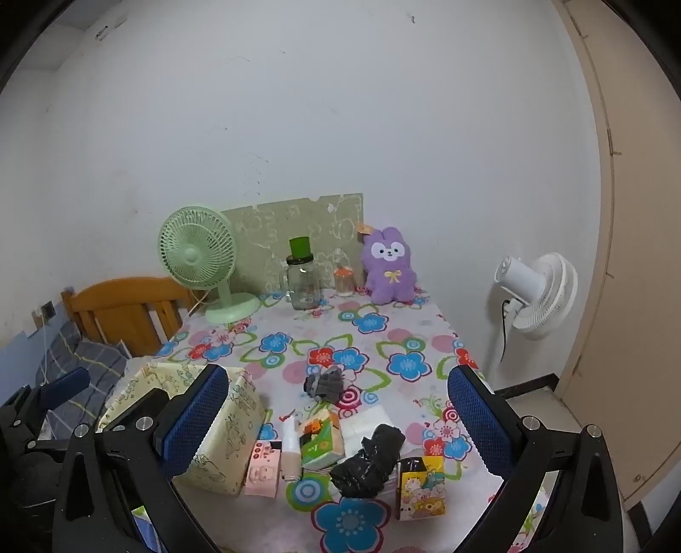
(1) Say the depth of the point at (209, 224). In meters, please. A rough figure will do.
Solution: 0.54 meters.
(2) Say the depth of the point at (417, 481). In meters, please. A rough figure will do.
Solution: 0.21 meters.
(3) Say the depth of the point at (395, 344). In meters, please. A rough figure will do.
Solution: 0.52 meters.
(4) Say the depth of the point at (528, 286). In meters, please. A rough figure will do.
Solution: 0.63 meters.
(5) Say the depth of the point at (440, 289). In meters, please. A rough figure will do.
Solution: 0.84 meters.
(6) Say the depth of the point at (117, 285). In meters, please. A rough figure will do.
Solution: 0.79 meters.
